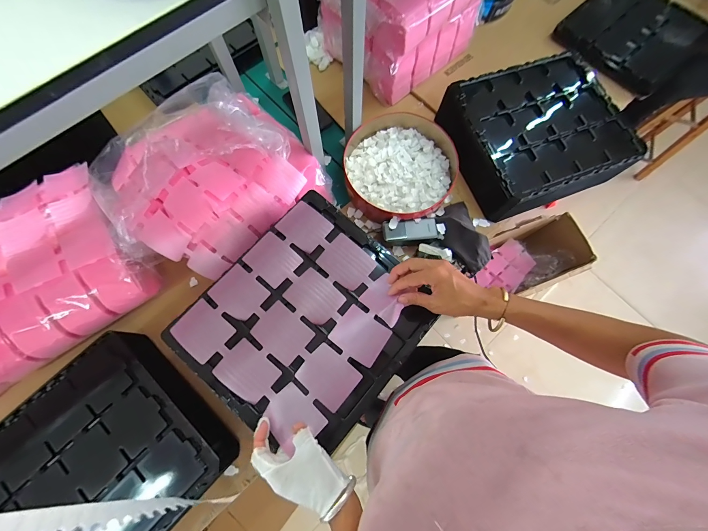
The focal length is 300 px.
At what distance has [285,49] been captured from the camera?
44.2 centimetres

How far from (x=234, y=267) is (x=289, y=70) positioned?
0.337m

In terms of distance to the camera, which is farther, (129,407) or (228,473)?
(228,473)

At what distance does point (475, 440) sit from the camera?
25.5cm

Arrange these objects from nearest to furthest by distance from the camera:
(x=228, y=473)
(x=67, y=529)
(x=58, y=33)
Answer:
(x=67, y=529) < (x=58, y=33) < (x=228, y=473)

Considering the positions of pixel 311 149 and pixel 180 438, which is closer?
pixel 180 438

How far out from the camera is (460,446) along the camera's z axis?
261mm

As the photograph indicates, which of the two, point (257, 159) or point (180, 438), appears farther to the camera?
point (257, 159)

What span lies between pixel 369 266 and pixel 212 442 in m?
0.428

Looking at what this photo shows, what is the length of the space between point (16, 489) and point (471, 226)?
3.293 feet

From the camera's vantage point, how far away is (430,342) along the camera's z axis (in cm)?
144.4

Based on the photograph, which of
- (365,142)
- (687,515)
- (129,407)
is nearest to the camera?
(687,515)

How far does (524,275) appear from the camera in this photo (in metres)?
1.241

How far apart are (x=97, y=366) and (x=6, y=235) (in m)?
0.326

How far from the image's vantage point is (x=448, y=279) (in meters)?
0.429

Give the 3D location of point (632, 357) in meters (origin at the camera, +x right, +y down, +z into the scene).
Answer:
(0.293, 0.097, 0.318)

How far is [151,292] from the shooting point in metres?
0.654

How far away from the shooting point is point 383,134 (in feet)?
2.643

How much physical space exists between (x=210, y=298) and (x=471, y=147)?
0.659 m

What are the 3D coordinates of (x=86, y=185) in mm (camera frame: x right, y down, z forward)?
(-569, -169, 642)

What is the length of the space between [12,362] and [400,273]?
764 millimetres

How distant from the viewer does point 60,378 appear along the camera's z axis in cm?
56.0

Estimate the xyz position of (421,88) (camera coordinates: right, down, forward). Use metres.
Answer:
(0.197, -0.520, 0.888)
